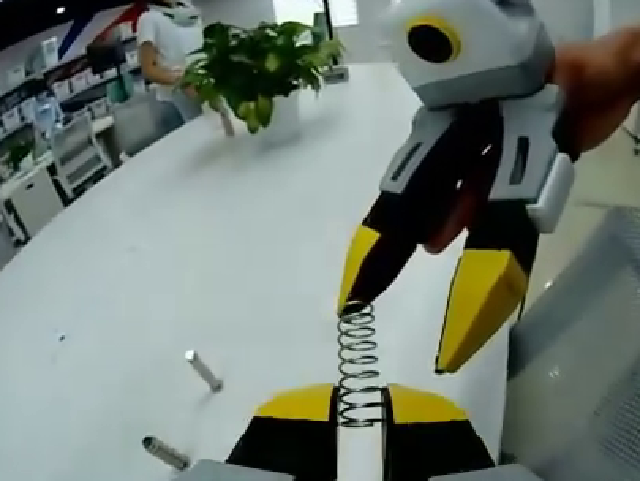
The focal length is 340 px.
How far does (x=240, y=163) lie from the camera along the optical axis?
76.6 centimetres

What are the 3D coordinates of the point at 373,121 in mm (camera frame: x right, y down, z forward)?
(137, -318, 841)

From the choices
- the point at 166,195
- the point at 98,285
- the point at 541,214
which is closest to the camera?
the point at 541,214

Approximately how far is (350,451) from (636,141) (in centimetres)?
350.7

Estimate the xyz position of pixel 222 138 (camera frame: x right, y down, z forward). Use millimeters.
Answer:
(-313, -313, 981)

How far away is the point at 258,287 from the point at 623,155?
3.066m

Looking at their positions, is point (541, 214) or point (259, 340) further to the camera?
point (259, 340)

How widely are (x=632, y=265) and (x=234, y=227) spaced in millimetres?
528

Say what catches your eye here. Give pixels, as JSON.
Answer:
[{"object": "spring", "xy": [361, 363]}]

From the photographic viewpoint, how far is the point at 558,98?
112 millimetres

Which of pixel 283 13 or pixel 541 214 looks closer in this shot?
pixel 541 214

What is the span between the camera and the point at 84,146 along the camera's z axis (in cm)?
231.6

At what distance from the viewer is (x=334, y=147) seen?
727 millimetres

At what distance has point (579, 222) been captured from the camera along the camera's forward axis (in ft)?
4.786

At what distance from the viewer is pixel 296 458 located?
6.5cm

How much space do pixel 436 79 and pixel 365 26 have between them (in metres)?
5.686

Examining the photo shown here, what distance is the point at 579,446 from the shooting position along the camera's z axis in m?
0.166

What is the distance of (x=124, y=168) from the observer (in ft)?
3.356
